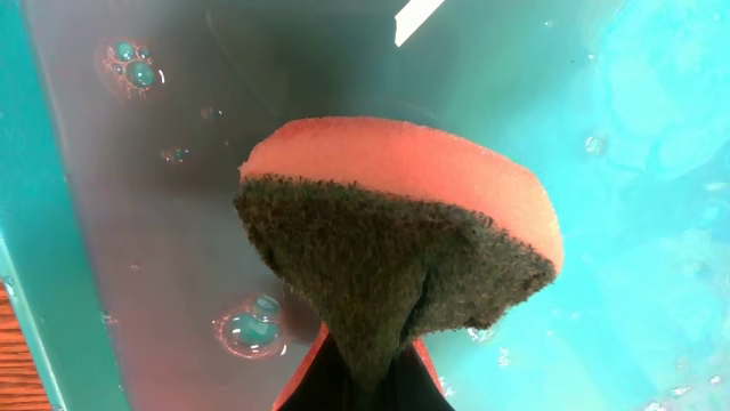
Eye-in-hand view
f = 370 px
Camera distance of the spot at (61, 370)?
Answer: 110 millimeters.
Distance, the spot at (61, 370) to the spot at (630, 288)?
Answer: 187 millimeters.
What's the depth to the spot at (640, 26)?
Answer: 98 millimeters.
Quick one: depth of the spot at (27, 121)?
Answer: 92 millimeters.
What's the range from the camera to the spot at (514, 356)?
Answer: 138 millimeters.
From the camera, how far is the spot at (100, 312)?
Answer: 118 millimeters.
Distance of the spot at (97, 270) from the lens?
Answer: 115 millimeters.
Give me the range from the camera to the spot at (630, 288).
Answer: 129 millimeters.
